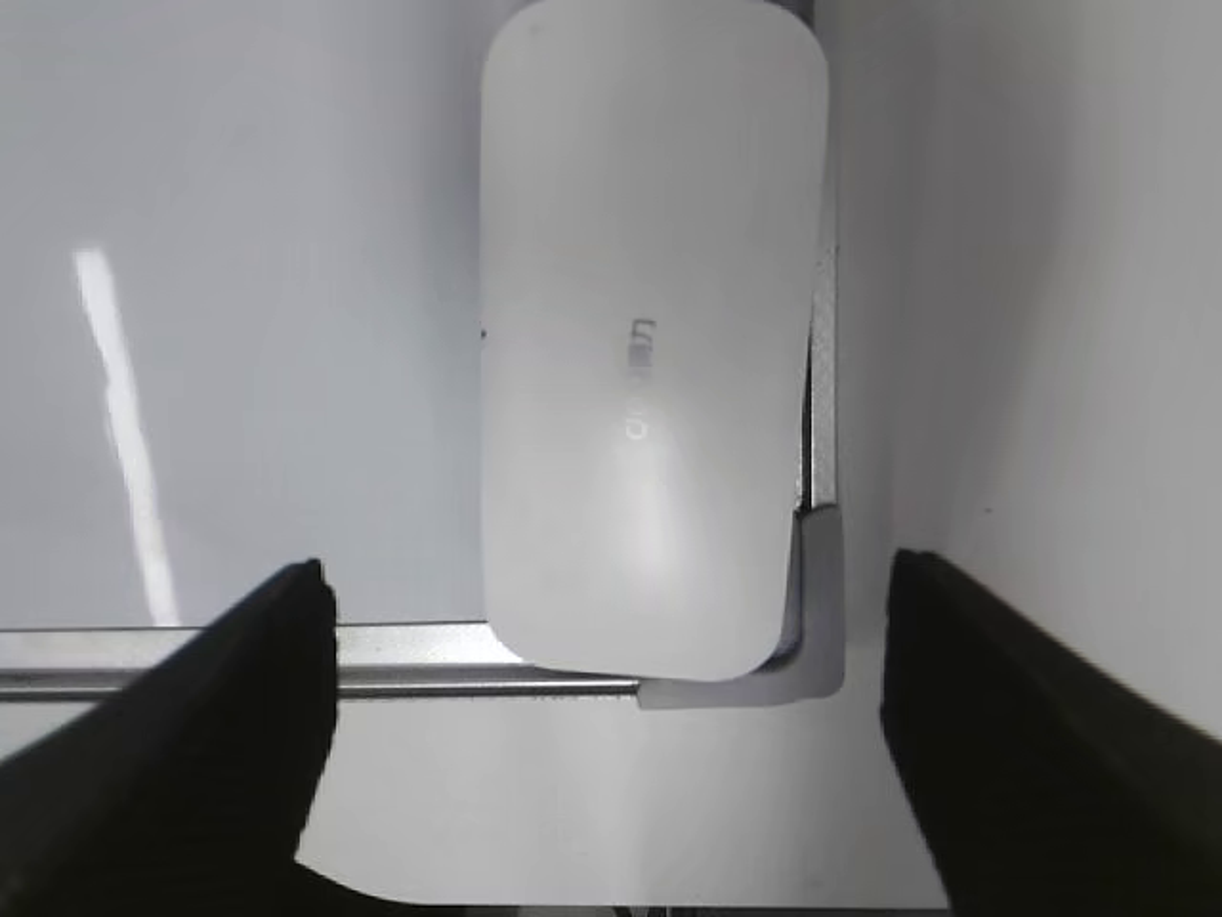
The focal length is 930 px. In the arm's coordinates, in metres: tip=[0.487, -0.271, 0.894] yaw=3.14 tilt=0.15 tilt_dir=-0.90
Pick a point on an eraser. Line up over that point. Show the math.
Eraser: pixel (650, 323)
Spot straight below the gripper: (631, 453)
Error right in the picture ≈ 0.003 m
Error up in the picture ≈ 0.026 m
Picture right, in the arm's axes = (cos(yaw), sin(yaw)) = (cos(3.14), sin(3.14)) = (-1.000, 0.002)
Picture up, in the arm's axes = (-sin(yaw), cos(yaw)) = (-0.002, -1.000)
Move = error right · picture right + error up · picture up = 0.003 · (-1.000, 0.002) + 0.026 · (-0.002, -1.000) = (-0.003, -0.026) m
Target = tip + move = (0.487, -0.271) + (-0.003, -0.026) = (0.484, -0.297) m
Length of the move = √((-0.003)² + (-0.026)²) = 0.026 m
Lined up to begin with (within 0.02 m)? 0.026 ≥ 0.02, so no
